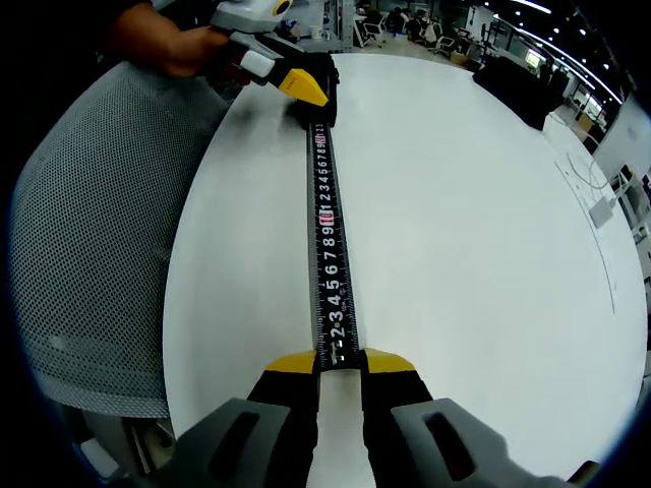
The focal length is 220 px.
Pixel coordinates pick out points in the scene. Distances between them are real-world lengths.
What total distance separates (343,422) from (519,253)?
0.663ft

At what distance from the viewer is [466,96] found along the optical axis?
28.9 cm

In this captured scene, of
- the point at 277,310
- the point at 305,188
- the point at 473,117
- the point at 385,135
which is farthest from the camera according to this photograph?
the point at 473,117

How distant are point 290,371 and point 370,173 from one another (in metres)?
0.170

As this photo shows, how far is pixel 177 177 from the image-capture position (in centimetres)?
20.3

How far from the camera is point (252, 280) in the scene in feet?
0.486

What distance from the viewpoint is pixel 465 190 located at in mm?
177

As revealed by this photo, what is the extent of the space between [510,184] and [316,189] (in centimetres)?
22.3

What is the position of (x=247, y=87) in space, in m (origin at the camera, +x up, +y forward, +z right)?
(0.319, 0.313, -0.169)

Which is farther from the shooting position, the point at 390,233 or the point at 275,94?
the point at 275,94

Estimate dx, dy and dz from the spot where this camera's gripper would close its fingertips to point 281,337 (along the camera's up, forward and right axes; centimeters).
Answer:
(0.5, 0.5, -3.8)

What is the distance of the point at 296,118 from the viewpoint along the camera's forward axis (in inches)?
9.29

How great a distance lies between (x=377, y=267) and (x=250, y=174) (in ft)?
0.492

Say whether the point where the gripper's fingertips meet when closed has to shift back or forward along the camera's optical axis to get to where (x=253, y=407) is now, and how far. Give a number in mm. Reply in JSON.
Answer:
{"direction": "back", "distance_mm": 71}

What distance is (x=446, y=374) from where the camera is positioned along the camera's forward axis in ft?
0.372

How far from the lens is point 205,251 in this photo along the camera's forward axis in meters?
0.160

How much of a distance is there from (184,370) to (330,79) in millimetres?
299

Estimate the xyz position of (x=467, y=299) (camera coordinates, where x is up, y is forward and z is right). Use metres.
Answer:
(-0.037, 0.135, 0.098)

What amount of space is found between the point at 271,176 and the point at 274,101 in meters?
0.180

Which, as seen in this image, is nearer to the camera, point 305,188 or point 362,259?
point 362,259

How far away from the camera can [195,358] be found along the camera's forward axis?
123 millimetres

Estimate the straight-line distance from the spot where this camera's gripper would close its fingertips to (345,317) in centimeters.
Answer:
2.2

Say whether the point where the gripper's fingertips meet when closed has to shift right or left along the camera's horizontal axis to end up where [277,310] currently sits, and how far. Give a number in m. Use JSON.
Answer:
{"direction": "left", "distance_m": 0.042}

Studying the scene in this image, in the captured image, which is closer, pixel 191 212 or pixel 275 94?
pixel 191 212

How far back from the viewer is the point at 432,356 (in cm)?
12.0

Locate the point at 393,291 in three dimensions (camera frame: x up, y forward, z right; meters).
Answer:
(-0.028, 0.141, 0.040)

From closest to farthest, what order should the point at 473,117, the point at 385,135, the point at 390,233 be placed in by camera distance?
the point at 390,233, the point at 385,135, the point at 473,117
